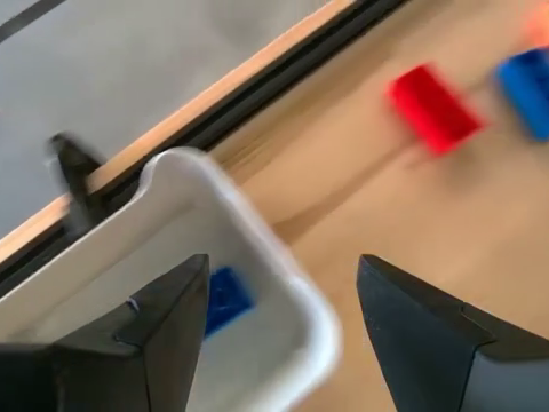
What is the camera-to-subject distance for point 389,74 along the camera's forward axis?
299 mm

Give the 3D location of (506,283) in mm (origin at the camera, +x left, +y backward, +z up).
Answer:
(-154, -253, -52)

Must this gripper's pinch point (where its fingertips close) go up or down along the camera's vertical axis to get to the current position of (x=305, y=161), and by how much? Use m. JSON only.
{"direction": "up", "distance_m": 0.053}

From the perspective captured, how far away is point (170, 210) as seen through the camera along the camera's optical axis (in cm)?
25.7

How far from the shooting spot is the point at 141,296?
7.4 centimetres

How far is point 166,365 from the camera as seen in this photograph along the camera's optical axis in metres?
0.065

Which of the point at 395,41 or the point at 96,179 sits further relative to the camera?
the point at 395,41

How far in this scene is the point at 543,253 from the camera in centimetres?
25.8

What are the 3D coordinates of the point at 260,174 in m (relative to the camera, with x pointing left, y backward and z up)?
(0.011, -0.277, 0.023)

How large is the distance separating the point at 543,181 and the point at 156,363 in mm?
303

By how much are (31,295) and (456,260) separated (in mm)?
277

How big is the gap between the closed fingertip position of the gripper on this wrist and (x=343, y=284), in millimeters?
153

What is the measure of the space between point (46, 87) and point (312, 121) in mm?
1223

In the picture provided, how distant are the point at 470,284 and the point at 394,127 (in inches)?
4.86

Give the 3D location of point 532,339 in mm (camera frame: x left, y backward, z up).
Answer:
(-44, -65, -23)

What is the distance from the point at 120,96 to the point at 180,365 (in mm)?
1241

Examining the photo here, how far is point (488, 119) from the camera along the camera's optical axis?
0.287m

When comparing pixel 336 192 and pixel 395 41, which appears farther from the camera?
pixel 395 41

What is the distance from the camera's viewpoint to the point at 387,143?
0.282 metres

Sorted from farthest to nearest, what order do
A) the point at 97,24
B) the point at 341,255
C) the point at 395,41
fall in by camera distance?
the point at 97,24 > the point at 395,41 > the point at 341,255

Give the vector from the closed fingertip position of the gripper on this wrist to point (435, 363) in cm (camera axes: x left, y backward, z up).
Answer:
(-2.6, 3.8, -1.0)

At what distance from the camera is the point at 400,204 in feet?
0.881

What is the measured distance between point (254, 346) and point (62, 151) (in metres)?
0.191

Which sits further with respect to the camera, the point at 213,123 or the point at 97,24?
the point at 97,24

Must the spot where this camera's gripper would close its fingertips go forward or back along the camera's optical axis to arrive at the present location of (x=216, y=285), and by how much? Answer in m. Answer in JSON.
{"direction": "forward", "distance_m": 0.125}

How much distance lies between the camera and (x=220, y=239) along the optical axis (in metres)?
0.265

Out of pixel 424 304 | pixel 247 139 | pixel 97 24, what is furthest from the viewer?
pixel 97 24
